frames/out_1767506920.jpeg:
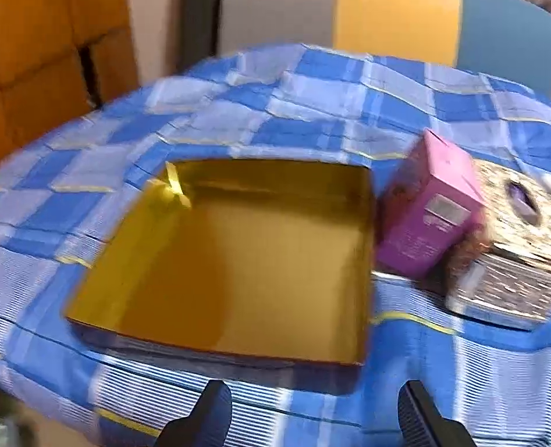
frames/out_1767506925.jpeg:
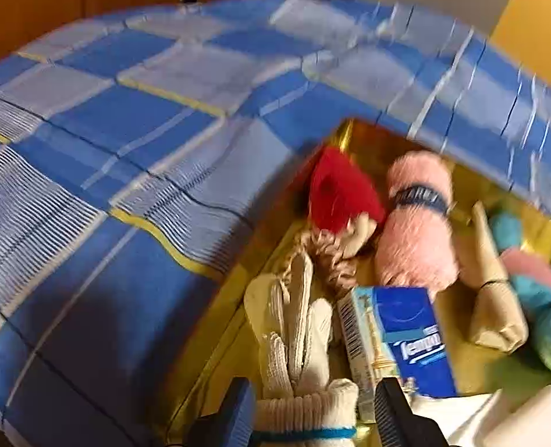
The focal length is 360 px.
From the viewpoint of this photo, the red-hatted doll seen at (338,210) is 23.5 cm away.
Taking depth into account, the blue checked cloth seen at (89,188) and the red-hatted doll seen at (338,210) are 19.4 cm apart.
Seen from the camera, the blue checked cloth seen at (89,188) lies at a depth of 26.2 cm.
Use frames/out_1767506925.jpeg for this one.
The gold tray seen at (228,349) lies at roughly 19.0 cm from the camera.
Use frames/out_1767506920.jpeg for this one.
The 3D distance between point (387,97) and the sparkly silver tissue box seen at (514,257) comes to 58.2 cm.
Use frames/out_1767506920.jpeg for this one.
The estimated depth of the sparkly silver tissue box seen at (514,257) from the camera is 25.7 cm.
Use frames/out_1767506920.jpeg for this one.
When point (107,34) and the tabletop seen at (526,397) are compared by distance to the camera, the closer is the tabletop seen at (526,397).
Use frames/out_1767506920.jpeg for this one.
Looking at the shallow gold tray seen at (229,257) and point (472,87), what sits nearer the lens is the shallow gold tray seen at (229,257).
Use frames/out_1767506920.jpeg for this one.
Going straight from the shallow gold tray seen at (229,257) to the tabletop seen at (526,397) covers 33.6 cm.
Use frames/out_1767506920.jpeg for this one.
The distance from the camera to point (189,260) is 39.8 cm.
